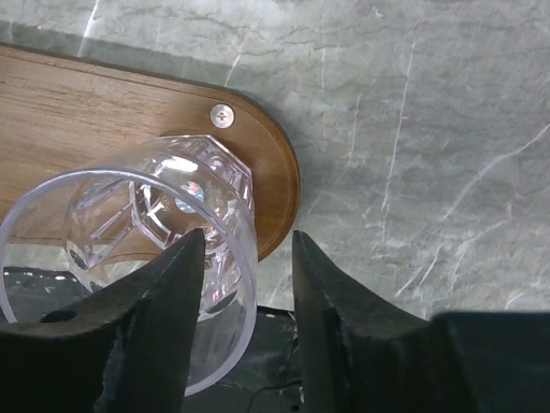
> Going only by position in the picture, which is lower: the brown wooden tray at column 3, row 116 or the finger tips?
the finger tips
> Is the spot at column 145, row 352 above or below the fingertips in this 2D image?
below
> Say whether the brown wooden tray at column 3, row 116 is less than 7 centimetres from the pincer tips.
no
